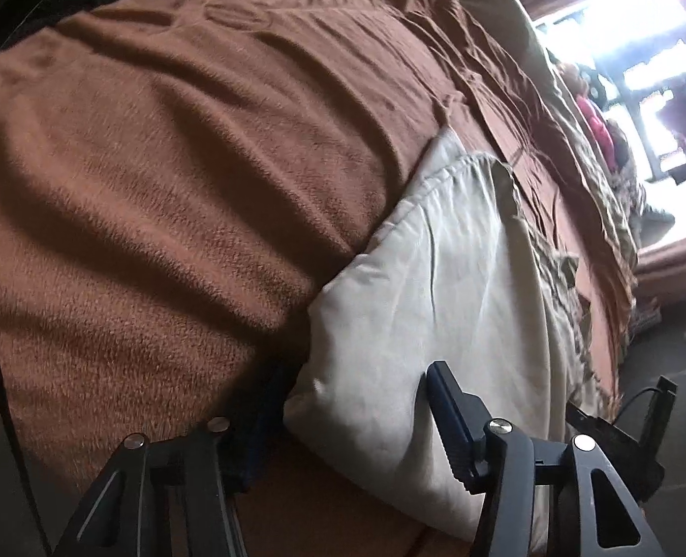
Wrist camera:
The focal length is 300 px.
Prompt: What is the distance between the camera and point (206, 336)?
a: 194 millimeters
b: 92 millimeters
c: 134 millimeters
d: 280 millimeters
Response: b

Prompt: How far from the camera would you say point (390, 76) is?
a: 485 millimeters
b: 992 millimeters
c: 116 millimeters
d: 237 millimeters
Response: d

Prompt: Which is nearer in depth, point (202, 355) or point (257, 140)?
a: point (202, 355)
b: point (257, 140)
Response: a

Prompt: Okay, point (214, 334) versus point (268, 81): which one's closer to the camera?
a: point (214, 334)
b: point (268, 81)
Response: a

